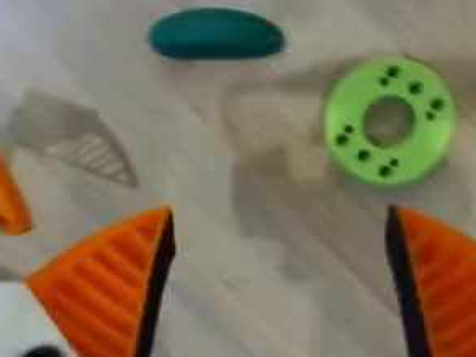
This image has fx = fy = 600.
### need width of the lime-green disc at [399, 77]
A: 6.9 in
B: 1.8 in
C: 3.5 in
C

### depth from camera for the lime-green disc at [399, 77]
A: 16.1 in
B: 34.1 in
A

